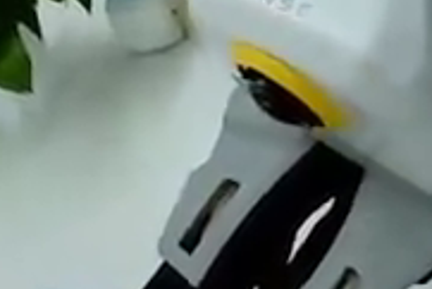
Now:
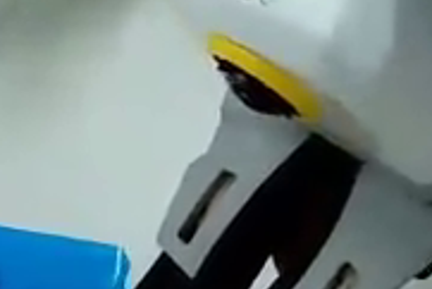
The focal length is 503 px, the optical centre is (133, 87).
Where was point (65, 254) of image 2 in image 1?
out of view
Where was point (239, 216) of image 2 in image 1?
moved
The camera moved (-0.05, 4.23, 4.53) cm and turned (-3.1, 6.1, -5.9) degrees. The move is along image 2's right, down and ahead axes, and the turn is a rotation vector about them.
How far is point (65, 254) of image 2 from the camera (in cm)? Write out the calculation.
Same point in image 1: out of view, so can't triangulate
Estimated depth ≈ 25.3 cm
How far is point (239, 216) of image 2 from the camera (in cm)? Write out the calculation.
Same point in image 1: it moved, so can't triangulate
Estimated depth ≈ 14.6 cm
